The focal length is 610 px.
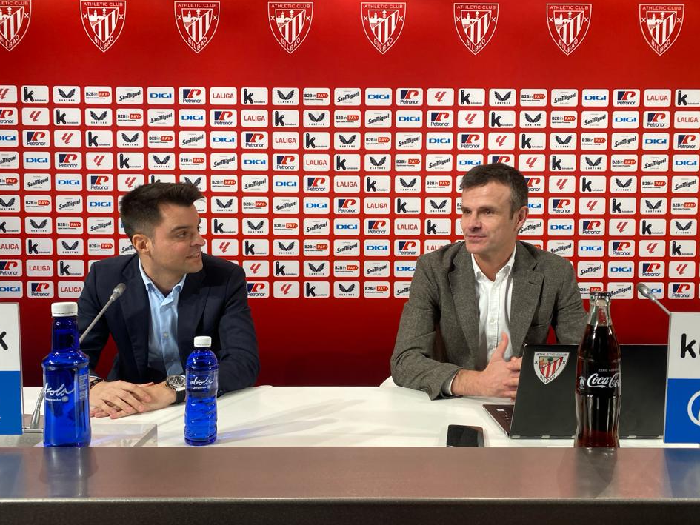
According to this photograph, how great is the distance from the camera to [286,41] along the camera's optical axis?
2.94m

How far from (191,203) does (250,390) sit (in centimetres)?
72

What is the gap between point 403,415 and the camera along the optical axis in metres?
1.38

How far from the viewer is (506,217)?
2042 mm

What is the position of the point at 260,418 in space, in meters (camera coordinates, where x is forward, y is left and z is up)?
(1.37, 0.20, -0.35)

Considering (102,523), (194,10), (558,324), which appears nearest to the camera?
(102,523)

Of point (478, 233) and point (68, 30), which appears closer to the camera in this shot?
point (478, 233)

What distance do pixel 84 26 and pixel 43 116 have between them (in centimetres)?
47

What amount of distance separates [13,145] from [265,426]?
237cm

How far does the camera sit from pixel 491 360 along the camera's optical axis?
4.96 feet

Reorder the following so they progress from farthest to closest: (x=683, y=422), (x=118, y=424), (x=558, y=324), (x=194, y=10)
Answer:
(x=194, y=10) → (x=558, y=324) → (x=118, y=424) → (x=683, y=422)

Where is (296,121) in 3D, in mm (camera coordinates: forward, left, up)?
(2967, 259, 684)

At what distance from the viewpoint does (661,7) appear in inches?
115

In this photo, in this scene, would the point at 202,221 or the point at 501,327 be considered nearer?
the point at 501,327

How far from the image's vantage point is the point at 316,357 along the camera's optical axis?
311 cm

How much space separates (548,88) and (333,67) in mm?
1048

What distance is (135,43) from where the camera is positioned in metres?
2.93

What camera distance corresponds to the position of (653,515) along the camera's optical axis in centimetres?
44

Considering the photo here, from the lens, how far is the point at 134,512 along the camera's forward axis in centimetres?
44

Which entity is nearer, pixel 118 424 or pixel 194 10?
pixel 118 424

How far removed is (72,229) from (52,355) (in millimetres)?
2341

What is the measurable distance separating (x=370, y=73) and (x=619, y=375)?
2.32m

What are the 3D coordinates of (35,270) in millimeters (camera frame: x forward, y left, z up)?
(3022, 1557, -41)
